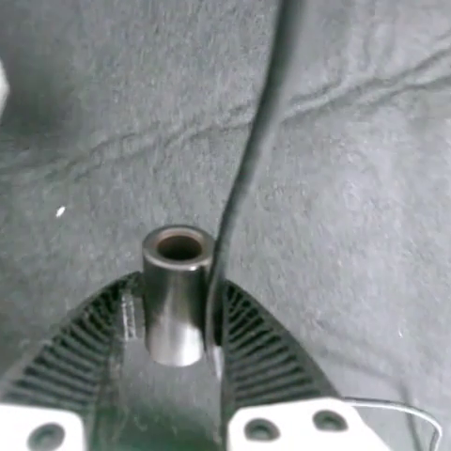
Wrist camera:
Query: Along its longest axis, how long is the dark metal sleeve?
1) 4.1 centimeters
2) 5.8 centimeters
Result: 1
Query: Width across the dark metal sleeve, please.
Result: 1.6 centimeters.
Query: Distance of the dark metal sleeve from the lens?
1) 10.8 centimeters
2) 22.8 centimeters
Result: 1
